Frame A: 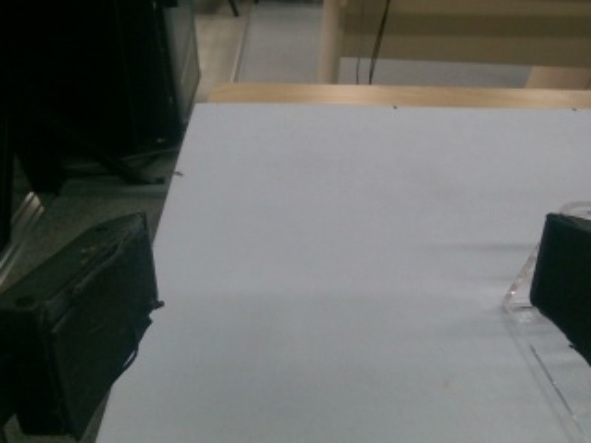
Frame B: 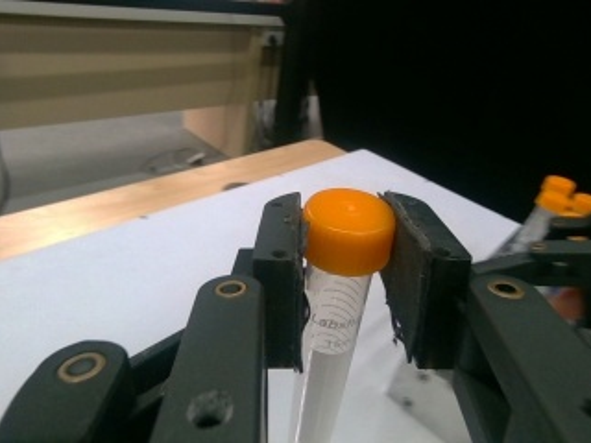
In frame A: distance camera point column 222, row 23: 297.9 centimeters
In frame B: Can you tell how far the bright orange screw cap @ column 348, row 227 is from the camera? 7.9 centimeters
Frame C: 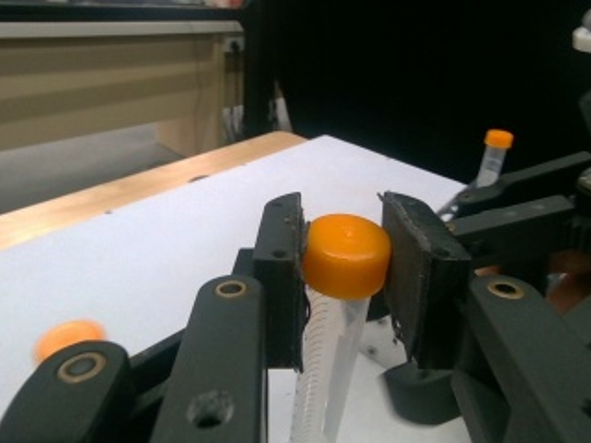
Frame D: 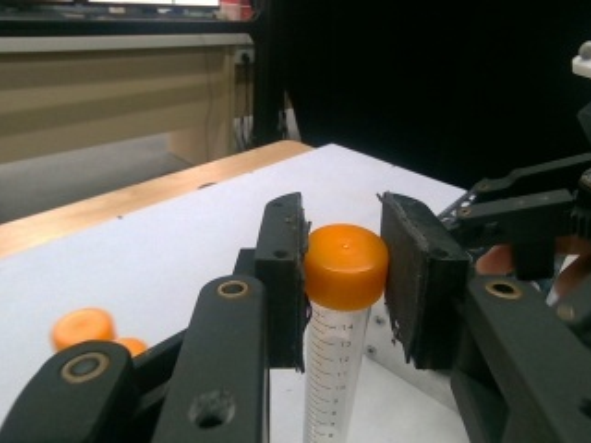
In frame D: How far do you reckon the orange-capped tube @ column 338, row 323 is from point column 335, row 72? 142.2 centimeters
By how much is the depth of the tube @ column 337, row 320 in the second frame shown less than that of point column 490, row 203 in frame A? 19.9 centimeters
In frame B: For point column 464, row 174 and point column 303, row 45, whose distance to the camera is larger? point column 303, row 45
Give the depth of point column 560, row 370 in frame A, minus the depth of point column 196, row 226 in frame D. -24.8 centimeters
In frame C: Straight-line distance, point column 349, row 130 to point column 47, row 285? 119.5 centimeters
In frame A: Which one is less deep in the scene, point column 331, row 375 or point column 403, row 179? point column 331, row 375
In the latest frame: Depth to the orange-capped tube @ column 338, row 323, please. 9.1 centimeters
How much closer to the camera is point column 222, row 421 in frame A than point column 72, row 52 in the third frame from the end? 114.5 centimeters
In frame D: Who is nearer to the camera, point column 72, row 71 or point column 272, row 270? point column 272, row 270
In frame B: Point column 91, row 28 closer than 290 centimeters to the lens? yes
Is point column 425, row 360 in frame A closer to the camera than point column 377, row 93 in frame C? yes
